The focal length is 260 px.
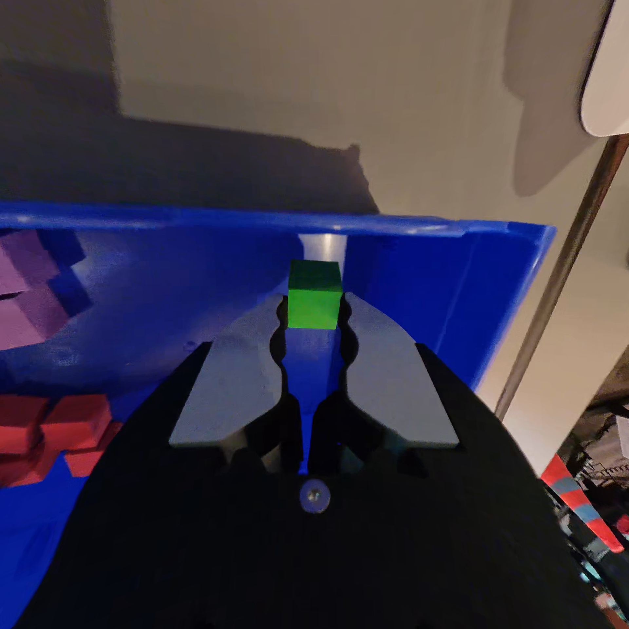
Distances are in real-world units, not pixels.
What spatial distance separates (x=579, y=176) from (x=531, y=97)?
0.080m

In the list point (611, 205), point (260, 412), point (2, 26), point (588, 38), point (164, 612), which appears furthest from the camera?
point (611, 205)

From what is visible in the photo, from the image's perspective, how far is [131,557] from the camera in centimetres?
4.2

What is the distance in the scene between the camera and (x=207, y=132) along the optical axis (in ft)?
0.443

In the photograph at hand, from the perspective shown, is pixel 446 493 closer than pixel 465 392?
Yes

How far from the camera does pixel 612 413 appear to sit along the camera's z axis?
2.015m

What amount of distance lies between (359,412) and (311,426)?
0.629ft

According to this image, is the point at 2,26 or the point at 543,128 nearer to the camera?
the point at 2,26

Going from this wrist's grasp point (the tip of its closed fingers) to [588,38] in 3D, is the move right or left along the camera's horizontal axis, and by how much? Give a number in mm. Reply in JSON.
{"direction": "right", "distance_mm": 161}

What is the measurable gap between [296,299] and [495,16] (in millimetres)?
184

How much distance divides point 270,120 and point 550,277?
272mm

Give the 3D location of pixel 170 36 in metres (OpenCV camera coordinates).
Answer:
(-0.063, -0.122, 0.116)

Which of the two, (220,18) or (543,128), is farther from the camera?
(543,128)

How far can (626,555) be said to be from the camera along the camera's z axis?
1.633 m

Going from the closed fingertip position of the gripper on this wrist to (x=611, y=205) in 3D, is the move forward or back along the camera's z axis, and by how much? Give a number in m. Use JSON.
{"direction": "forward", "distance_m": 0.075}

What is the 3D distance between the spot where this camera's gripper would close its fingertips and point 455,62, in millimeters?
152

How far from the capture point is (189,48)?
119 millimetres

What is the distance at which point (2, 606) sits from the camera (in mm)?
141

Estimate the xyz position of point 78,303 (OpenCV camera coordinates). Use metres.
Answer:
(-0.142, -0.006, 0.158)

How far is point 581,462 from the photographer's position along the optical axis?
230.1cm

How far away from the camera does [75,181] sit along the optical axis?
13.2 centimetres

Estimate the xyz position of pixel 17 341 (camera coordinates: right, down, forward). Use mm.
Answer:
(-153, 14, 135)

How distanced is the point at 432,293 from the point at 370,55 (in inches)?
4.97

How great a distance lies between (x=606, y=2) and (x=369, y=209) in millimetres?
168

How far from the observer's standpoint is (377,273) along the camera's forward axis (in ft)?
0.627

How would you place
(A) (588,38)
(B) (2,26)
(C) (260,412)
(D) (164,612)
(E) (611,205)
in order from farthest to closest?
(E) (611,205) → (A) (588,38) → (B) (2,26) → (C) (260,412) → (D) (164,612)

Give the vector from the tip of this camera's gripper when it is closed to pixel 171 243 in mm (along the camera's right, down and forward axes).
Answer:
(-83, -33, 10)
